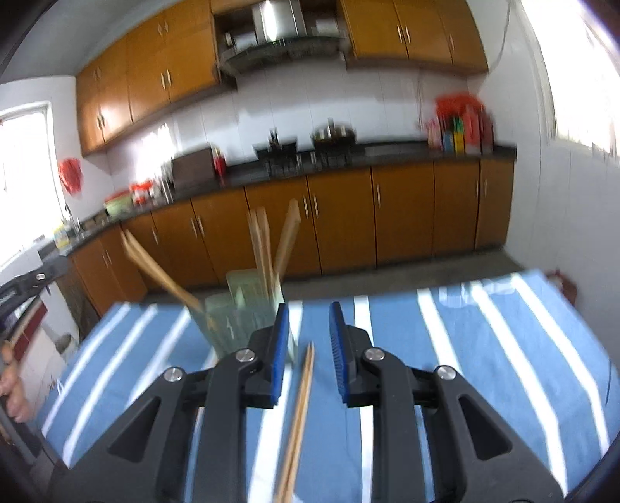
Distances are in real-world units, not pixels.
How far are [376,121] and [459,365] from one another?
1.853m

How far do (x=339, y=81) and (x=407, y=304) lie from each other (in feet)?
5.906

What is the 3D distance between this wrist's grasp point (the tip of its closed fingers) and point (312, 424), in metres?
0.227

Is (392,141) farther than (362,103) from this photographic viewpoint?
Yes

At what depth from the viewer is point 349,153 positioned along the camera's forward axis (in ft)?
5.152

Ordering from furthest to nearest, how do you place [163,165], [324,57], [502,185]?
1. [163,165]
2. [324,57]
3. [502,185]

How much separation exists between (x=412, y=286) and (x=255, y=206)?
1.101 meters

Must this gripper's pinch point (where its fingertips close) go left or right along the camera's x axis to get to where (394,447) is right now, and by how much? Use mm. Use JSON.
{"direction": "right", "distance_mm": 20}

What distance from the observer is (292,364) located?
353 mm

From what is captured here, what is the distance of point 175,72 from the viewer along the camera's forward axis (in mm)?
1136

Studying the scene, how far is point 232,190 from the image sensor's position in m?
1.366

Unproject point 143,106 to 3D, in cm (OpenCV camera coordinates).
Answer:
(-127.4, -112.2, 123.7)

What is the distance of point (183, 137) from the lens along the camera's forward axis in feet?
5.622

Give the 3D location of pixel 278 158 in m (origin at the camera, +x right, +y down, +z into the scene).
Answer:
(-0.206, -0.633, 1.504)

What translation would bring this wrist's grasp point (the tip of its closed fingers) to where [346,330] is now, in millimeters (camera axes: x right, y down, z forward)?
(14, -4, -35)

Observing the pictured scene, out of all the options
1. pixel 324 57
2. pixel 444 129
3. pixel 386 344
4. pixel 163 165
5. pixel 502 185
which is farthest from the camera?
pixel 163 165

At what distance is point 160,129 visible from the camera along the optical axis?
1663mm

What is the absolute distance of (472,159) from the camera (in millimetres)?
1206

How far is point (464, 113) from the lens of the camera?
1261 mm

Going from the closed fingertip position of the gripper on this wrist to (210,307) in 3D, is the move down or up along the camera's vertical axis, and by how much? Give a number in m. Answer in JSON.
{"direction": "down", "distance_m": 0.036}

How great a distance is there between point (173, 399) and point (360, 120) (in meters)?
1.984

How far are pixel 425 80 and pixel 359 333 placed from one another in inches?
87.26

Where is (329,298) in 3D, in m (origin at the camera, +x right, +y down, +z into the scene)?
(0.126, 0.288, 1.469)

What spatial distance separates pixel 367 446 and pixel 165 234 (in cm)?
174.8

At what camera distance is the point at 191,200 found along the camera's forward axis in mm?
1394

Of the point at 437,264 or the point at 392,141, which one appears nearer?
the point at 437,264

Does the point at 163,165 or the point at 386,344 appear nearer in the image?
the point at 386,344
